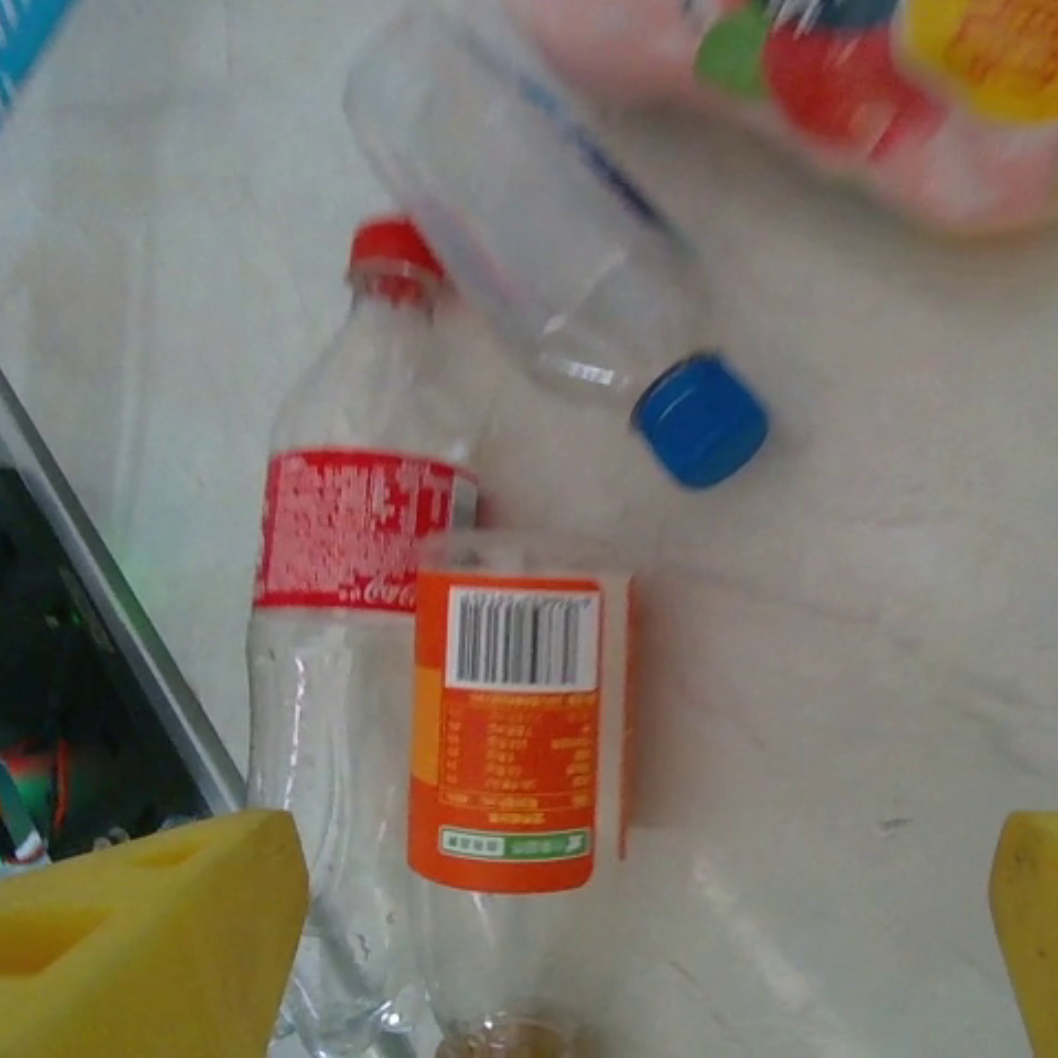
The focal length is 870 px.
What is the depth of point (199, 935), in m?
0.073
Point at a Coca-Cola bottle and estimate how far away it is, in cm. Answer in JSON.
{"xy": [373, 441], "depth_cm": 25.3}
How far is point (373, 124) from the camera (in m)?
0.256
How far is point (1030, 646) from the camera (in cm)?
21.6
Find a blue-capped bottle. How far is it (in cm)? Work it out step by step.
Position in the image: (549, 241)
Edges: (484, 312), (637, 189)
Size in the image = √((637 - 484)² + (312 - 189)²) = 196 px
True size ≈ 5.3 cm
Distance from the camera = focal length × true size / size in the image = 870 × 5.3 / 196 = 23.5 cm
